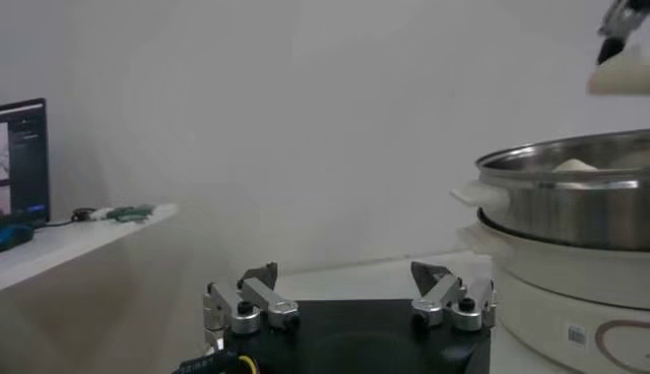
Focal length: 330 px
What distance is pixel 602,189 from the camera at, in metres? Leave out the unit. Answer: 0.284
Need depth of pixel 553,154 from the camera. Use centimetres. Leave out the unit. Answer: 50.8
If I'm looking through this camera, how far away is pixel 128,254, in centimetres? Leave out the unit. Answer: 78.7
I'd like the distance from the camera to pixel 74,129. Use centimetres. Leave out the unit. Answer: 75.0
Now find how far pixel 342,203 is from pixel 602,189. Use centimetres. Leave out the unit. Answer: 48.6
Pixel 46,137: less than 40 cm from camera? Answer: No
